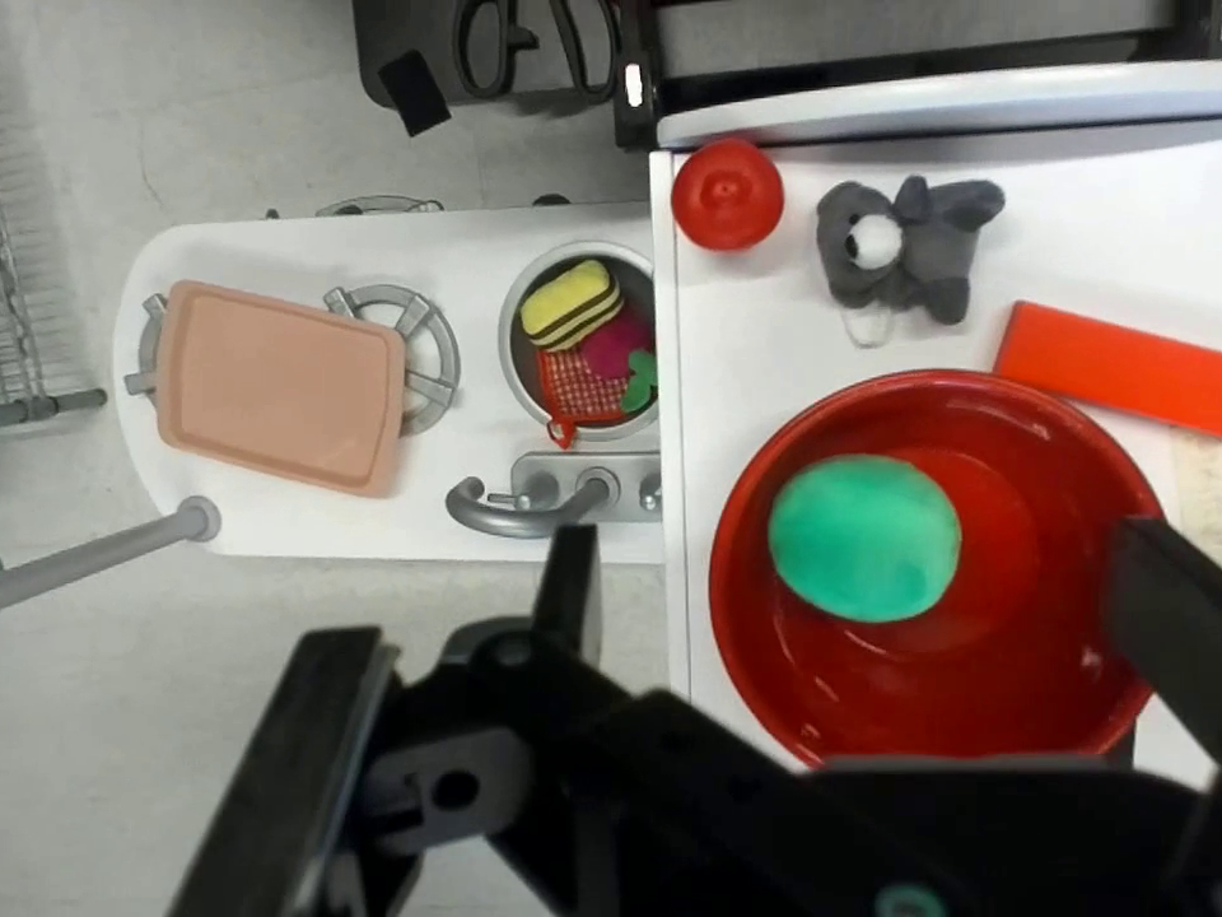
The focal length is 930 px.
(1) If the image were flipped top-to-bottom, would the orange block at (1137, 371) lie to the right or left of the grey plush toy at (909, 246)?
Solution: right
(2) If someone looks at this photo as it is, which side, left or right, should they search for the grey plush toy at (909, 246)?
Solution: right
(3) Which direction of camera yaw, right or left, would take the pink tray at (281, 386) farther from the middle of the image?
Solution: right
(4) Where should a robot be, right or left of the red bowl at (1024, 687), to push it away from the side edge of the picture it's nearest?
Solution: right
